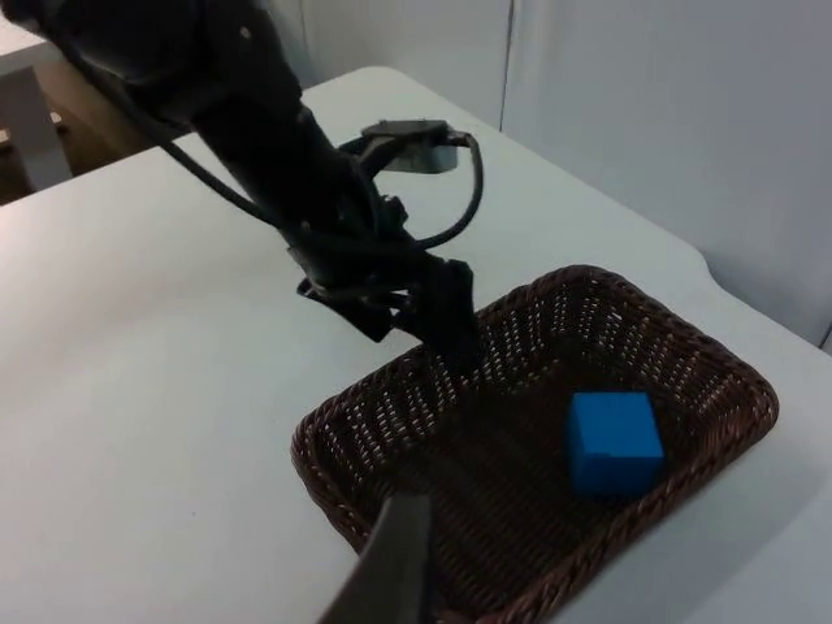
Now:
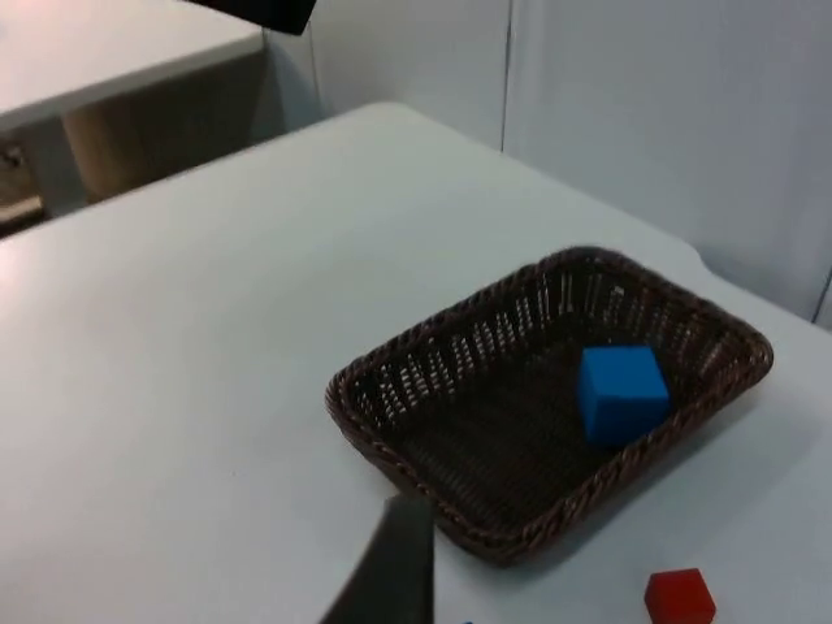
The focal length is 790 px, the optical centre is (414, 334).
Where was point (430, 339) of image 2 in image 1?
[409, 374]
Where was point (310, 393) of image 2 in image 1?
[280, 419]
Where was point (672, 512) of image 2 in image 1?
[659, 575]
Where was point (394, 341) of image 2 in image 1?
[369, 378]
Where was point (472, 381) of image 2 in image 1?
[454, 412]
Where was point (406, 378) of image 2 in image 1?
[381, 416]
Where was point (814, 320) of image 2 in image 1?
[822, 345]
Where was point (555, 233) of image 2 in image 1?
[553, 231]
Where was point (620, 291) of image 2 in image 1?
[618, 317]
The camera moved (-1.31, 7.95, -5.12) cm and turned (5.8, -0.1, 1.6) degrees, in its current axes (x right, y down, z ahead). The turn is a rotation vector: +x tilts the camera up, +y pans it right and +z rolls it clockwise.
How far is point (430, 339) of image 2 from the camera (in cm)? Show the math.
Same point in image 1: (409, 374)
Lens distortion: small
Without the rotation = (409, 374) rotated by (-5.8, 0.1, -1.6) degrees = (413, 455)
Parallax in y = 455 - 339 = 116 px
Pixels from centre = 455 - 334 = 121 px
Depth = (focal length * move down - pixels from centre * move ahead) / parallax = (790 * 7.95 - 121 * (-5.12)) / 116 = (6280.5 - (-619.52)) / 116 = 6900.02 / 116 = 59.5 cm
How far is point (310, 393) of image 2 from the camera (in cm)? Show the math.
Same point in image 1: (280, 419)
Lens distortion: small
Without the rotation = (280, 419) rotated by (-5.8, 0.1, -1.6) degrees = (283, 505)
Parallax in y = 505 - 393 = 112 px
Pixels from centre = 505 - 334 = 171 px
Depth = (focal length * move down - pixels from centre * move ahead) / parallax = (790 * 7.95 - 171 * (-5.12)) / 112 = (6280.5 - (-875.52)) / 112 = 7156.02 / 112 = 63.9 cm
